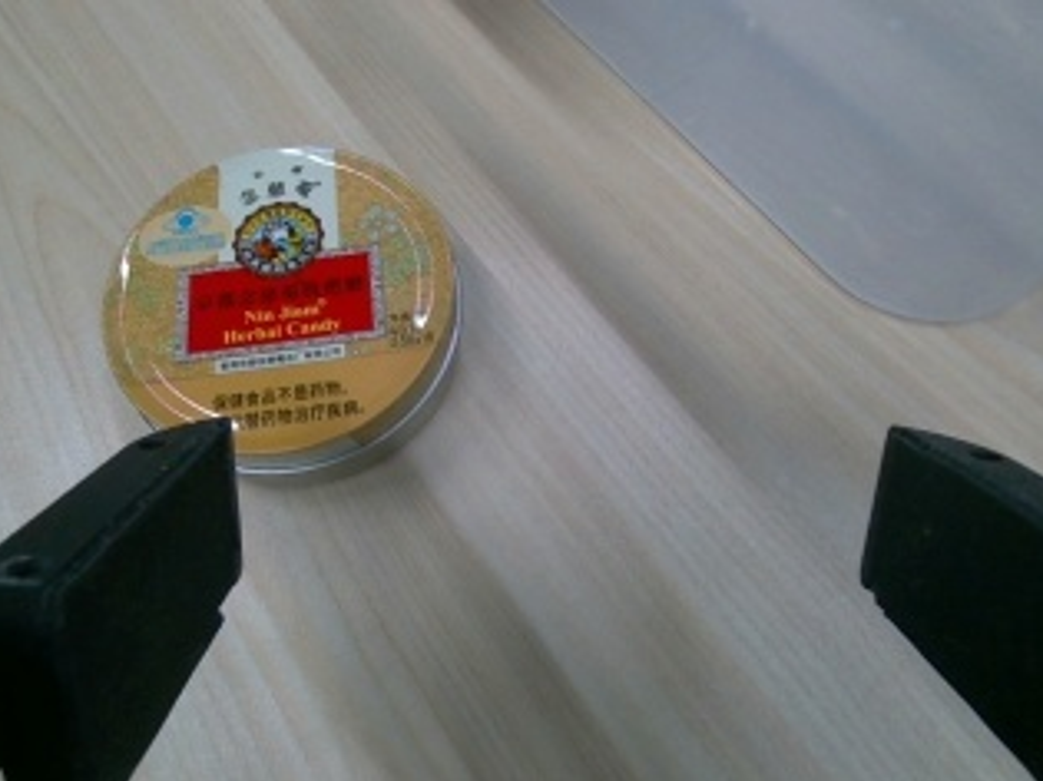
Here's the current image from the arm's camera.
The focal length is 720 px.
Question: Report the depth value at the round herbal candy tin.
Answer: About 0.14m

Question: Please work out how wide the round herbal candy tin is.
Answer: About 0.07m

